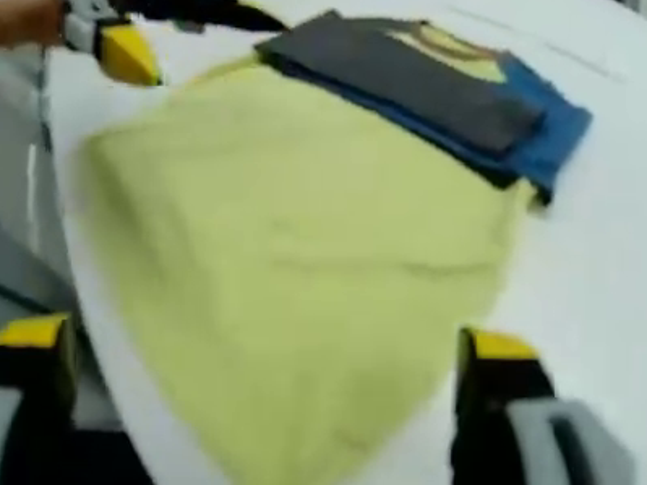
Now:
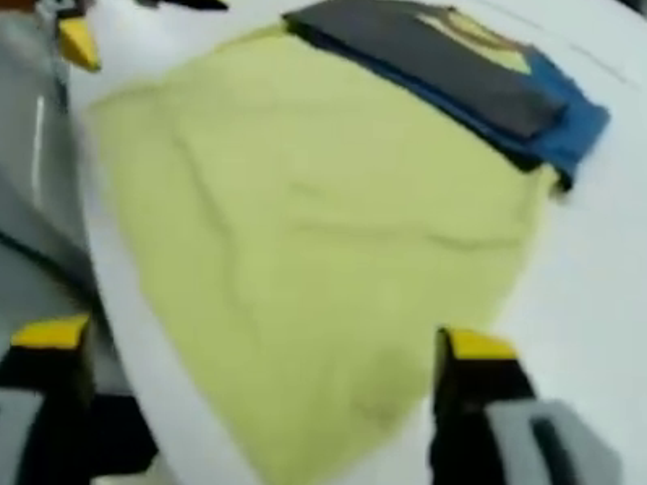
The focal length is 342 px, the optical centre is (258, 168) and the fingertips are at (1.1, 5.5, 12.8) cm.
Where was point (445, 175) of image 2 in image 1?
[417, 201]
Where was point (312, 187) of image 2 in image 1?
[287, 223]
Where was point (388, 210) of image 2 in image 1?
[360, 241]
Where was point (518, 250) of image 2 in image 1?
[493, 271]
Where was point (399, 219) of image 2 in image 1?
[372, 251]
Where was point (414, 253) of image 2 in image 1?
[387, 285]
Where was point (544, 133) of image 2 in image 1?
[519, 145]
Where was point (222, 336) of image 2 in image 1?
[204, 371]
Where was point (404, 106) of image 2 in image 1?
[376, 131]
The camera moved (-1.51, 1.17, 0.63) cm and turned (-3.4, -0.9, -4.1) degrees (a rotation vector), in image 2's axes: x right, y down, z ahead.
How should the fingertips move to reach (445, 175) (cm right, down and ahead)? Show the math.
In image 1: (417, 201)
Lens distortion: too large to triangulate
Depth by eye ≈ 19.5 cm
Right of the camera ≈ 11.9 cm
Down from the camera ≈ 0.5 cm
From the fingertips = (right, down, depth) - fingertips = (11.9, 0.5, 19.5) - (1.1, 5.5, 12.8) = (10.8, -5.0, 6.7) cm
Would the fingertips close on that exact spot? no
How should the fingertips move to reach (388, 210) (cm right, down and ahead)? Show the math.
In image 1: (360, 241)
Lens distortion: too large to triangulate
Depth by eye ≈ 18.7 cm
Right of the camera ≈ 7.5 cm
Down from the camera ≈ 2.4 cm
From the fingertips = (right, down, depth) - fingertips = (7.5, 2.4, 18.7) - (1.1, 5.5, 12.8) = (6.4, -3.1, 5.9) cm
Would the fingertips close on that exact spot? no
